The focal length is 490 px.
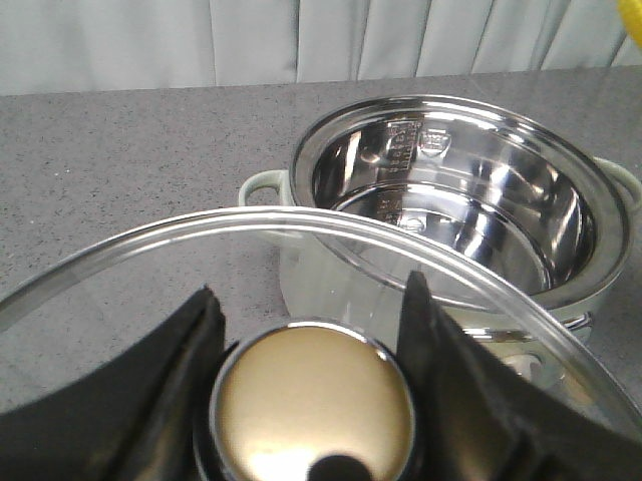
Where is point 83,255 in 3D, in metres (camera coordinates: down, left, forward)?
(0.012, 0.080, 0.167)

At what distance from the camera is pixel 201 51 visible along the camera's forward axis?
662 millimetres

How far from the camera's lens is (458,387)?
8.8 cm

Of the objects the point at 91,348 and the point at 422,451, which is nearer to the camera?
the point at 422,451

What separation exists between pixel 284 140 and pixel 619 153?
433 millimetres

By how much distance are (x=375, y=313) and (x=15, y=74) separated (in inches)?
23.62

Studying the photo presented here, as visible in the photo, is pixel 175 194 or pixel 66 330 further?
pixel 175 194

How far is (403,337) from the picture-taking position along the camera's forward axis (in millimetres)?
121

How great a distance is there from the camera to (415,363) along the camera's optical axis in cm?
10.9

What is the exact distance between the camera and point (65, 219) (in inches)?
19.08

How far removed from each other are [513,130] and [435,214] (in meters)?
0.10

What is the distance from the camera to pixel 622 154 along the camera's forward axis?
64.1 centimetres

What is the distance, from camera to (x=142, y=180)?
0.54 metres

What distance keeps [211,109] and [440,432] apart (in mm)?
617

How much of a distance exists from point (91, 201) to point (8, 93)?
26.5 centimetres

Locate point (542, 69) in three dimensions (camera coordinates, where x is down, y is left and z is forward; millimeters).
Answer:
(-245, -363, 817)

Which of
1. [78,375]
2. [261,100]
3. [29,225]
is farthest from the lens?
[261,100]

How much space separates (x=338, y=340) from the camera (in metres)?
0.10

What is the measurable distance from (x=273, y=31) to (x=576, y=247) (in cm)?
48.2

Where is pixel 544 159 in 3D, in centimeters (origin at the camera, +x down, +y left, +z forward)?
(-4.7, -17.9, 39.9)

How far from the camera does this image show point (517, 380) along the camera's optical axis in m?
0.08

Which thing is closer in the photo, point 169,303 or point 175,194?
point 169,303

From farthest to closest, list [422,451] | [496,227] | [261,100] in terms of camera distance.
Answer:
[261,100]
[496,227]
[422,451]
